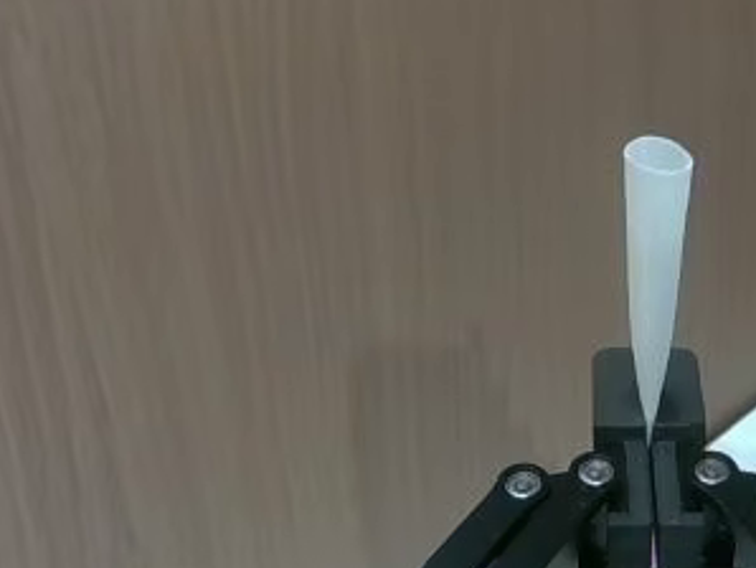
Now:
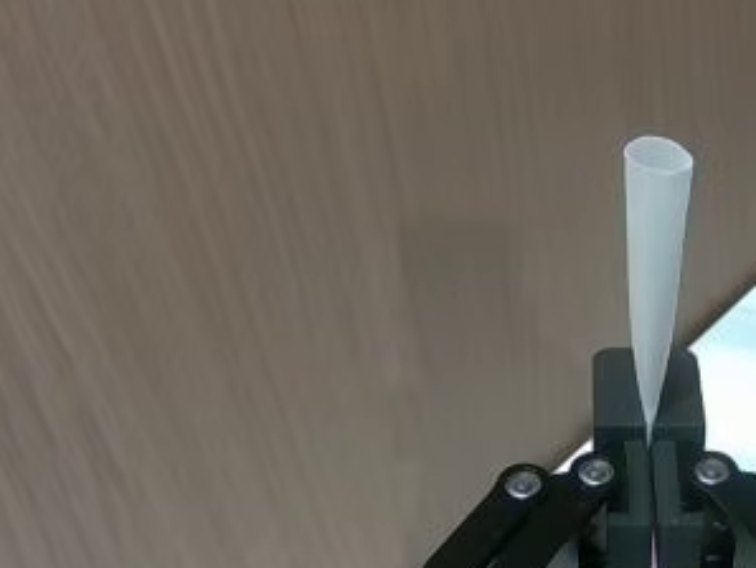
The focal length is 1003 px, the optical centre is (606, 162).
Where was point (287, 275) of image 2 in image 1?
[312, 362]
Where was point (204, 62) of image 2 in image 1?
[271, 158]
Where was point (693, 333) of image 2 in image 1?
hidden
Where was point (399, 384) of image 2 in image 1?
[395, 480]
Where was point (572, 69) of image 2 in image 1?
[588, 199]
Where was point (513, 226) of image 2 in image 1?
[518, 340]
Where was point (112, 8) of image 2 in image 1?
[204, 103]
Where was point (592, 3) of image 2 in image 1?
[612, 141]
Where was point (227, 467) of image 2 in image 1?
[228, 542]
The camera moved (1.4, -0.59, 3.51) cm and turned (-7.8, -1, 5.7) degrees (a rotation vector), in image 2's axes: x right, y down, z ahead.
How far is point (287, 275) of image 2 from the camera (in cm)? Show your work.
In image 1: (312, 362)
Lens distortion: small
Without the rotation = (312, 362) rotated by (7.8, 1, -5.7) degrees = (350, 249)
Parallax in x = 350 − 287 = 63 px
Pixels from centre = 350 − 606 = -256 px
Depth = (focal length × move right − pixels from centre × move ahead) / parallax = (1003 × 1.4 − (-256) × 3.51) / 63 = (1404.2 − (-898.56)) / 63 = 2302.76 / 63 = 36.6 cm
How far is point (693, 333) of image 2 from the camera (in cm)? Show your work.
In image 1: hidden, so can't triangulate
Estimated depth ≈ 60.2 cm
